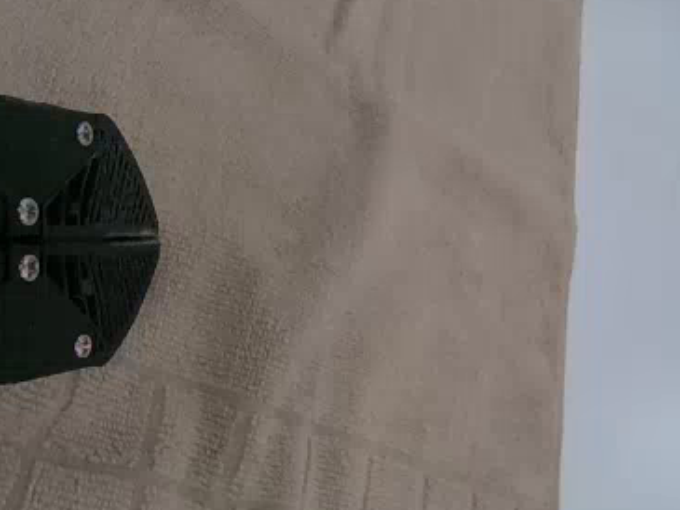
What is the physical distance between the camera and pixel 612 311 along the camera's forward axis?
414mm

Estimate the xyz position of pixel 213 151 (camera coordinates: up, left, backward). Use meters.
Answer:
(0.037, 0.045, -0.266)

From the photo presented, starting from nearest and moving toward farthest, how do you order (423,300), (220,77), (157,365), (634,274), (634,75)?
(157,365) → (220,77) → (423,300) → (634,274) → (634,75)

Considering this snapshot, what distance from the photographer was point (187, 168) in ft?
0.847

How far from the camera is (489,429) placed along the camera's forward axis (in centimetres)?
32.4

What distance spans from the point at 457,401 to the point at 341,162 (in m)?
0.113

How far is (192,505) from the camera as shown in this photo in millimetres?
232

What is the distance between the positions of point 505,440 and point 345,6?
0.209 metres

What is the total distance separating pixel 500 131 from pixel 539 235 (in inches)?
2.34

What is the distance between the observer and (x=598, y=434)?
0.377 m

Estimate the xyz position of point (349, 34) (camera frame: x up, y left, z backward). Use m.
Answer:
(0.099, -0.004, -0.325)

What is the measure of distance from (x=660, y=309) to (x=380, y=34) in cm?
25.7

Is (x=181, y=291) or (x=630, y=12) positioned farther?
(x=630, y=12)

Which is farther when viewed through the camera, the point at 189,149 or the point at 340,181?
the point at 340,181

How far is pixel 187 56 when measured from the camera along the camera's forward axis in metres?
0.269

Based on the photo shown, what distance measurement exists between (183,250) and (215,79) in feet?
0.225

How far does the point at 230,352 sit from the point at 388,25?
0.587ft

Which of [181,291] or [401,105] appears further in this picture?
[401,105]

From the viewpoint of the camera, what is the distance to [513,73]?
1.312ft

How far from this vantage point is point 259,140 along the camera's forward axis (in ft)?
0.919

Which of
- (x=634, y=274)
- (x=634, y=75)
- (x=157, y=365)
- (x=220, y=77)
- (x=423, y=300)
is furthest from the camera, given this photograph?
(x=634, y=75)

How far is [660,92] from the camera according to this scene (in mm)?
531

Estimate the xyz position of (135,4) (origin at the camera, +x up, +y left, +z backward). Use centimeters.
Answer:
(8.8, 7.1, -26.0)
